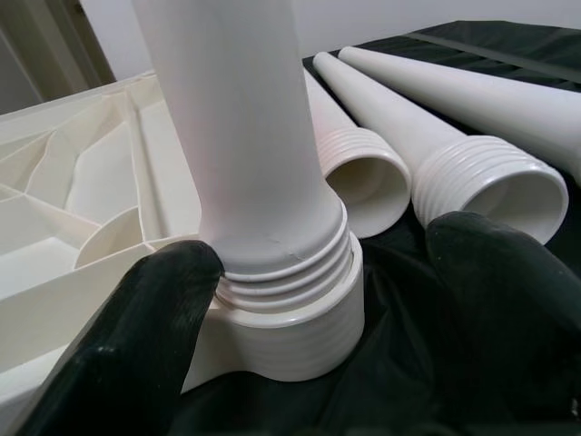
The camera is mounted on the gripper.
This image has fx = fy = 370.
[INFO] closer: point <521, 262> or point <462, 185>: point <521, 262>
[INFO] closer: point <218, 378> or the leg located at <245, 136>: leg located at <245, 136>
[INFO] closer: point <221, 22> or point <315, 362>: point <221, 22>
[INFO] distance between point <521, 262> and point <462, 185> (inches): 3
